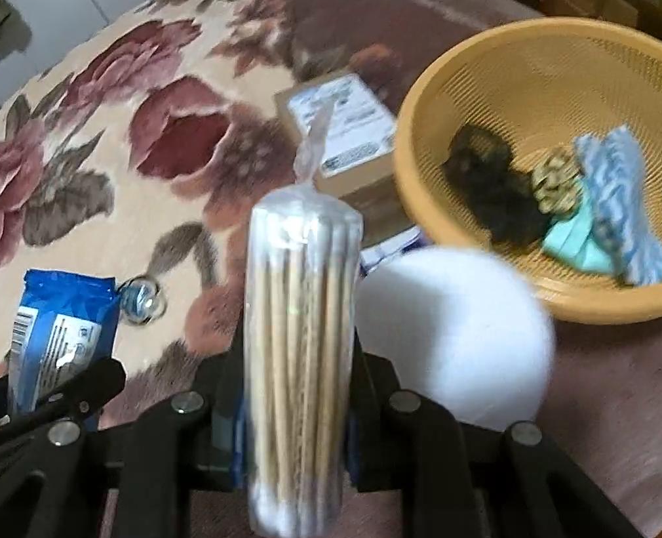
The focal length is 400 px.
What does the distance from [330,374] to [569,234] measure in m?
0.264

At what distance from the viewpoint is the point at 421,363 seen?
15.0cm

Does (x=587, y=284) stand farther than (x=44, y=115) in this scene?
No

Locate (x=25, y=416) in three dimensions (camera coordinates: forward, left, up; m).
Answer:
(0.113, 0.112, -0.060)

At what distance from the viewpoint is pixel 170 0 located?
2.812 ft

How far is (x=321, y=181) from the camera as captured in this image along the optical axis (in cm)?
30.4

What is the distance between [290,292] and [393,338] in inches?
3.68

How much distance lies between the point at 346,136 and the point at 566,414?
0.276m

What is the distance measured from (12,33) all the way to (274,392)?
1923 millimetres

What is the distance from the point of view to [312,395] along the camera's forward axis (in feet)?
0.255

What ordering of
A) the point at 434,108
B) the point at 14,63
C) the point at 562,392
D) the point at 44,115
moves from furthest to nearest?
1. the point at 14,63
2. the point at 44,115
3. the point at 434,108
4. the point at 562,392

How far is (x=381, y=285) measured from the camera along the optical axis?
178 millimetres

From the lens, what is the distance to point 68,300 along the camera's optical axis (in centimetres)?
16.6

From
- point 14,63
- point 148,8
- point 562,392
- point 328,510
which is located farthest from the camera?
point 14,63

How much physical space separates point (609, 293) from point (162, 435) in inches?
7.93

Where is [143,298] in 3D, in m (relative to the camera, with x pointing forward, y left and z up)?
(0.391, 0.195, -0.034)

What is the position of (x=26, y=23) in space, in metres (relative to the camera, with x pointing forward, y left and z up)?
(1.081, 1.256, 1.003)

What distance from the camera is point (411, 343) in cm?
15.7

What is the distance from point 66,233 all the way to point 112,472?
1.827 ft

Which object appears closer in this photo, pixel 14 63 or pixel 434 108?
pixel 434 108

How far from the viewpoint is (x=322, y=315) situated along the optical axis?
3.08 inches

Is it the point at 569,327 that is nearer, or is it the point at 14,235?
the point at 569,327

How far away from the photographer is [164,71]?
62.4cm
